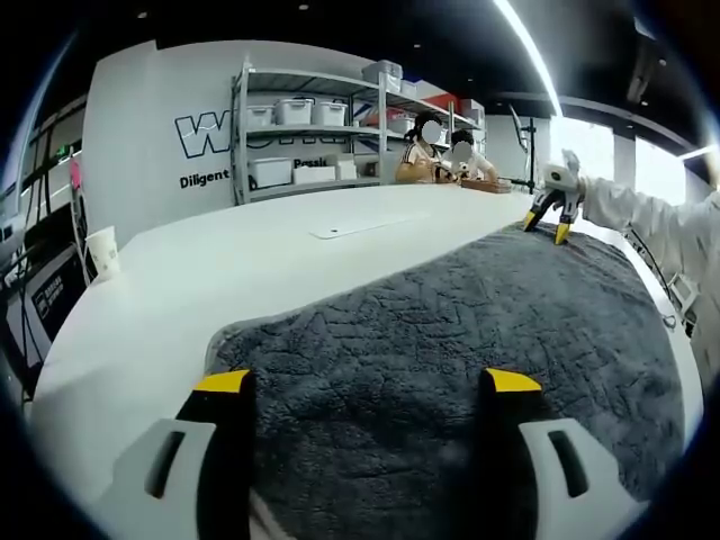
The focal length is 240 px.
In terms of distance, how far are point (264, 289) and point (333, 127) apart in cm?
223.7

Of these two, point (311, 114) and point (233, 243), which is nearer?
point (233, 243)

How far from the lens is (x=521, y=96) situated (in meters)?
3.389

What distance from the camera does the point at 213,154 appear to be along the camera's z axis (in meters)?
1.829

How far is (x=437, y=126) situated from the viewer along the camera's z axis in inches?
60.82

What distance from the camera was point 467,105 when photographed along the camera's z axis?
3906 mm

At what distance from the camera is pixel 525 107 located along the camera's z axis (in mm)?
3728

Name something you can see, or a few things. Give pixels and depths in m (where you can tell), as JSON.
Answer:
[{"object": "white table", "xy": [203, 281], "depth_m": 0.225}, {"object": "paper sheet", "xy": [354, 230], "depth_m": 0.388}, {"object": "dark grey textured towel", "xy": [450, 326], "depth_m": 0.154}, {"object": "paper cup", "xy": [100, 250]}]

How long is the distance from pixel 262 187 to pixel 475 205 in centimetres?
192.5

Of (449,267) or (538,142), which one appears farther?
(538,142)

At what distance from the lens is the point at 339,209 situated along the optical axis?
56.0 centimetres

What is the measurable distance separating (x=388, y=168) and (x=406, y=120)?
111.0 centimetres

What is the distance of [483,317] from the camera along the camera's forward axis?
6.30 inches

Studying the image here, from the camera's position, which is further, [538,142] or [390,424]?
[538,142]

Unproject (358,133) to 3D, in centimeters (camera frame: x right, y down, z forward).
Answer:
(-7.9, -156.3, 240.7)

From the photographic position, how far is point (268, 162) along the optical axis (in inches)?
75.16

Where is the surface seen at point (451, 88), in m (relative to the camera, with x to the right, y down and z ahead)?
(1.782, -3.742, 3.602)

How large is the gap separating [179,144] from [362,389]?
2.638 meters
